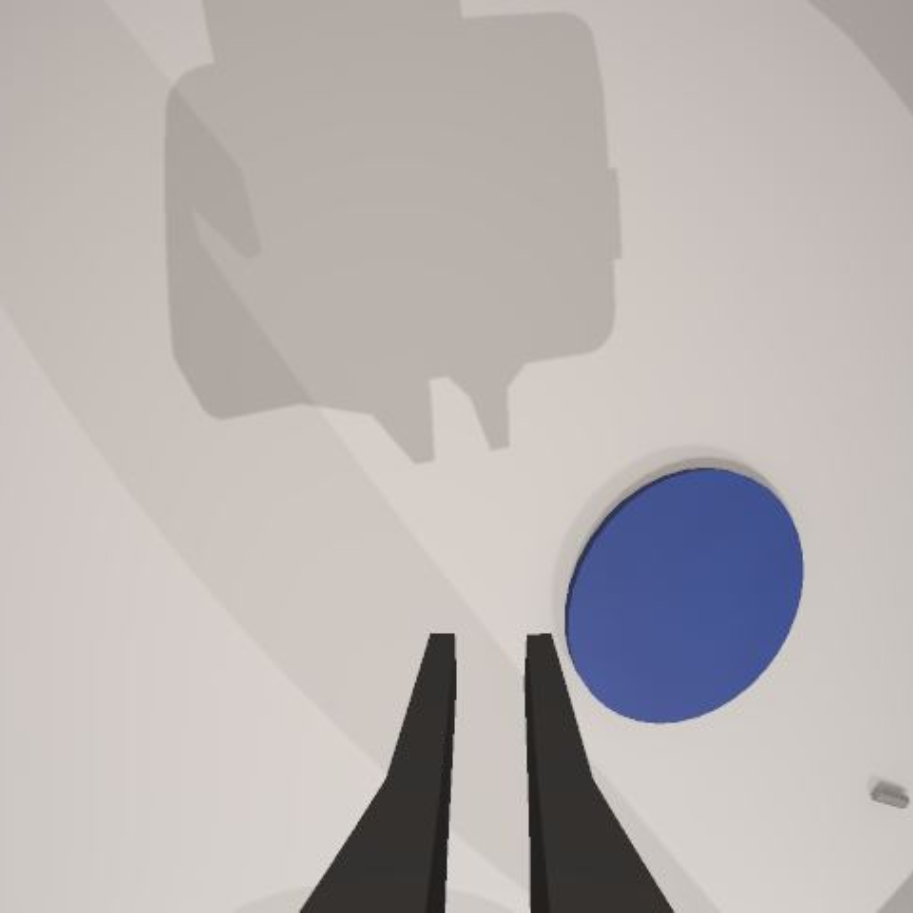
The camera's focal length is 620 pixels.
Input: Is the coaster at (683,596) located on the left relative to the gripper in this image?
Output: No.
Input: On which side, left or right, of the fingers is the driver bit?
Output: right
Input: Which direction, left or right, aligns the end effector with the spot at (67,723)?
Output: left
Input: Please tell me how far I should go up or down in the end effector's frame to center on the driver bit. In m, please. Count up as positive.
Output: -0.150
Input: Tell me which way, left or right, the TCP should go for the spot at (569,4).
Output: right
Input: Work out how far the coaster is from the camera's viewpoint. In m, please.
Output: 0.182
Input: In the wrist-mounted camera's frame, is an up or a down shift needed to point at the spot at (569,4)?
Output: up
